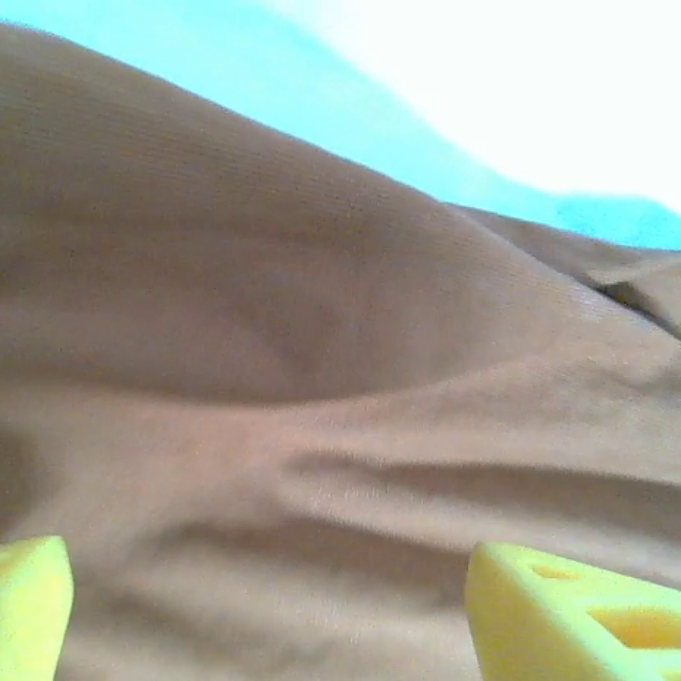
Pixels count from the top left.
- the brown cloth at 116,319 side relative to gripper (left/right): Left.
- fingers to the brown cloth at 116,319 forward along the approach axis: 0.043 m.
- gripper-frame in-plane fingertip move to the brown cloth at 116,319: Left 0.032 m, then up 0.026 m.
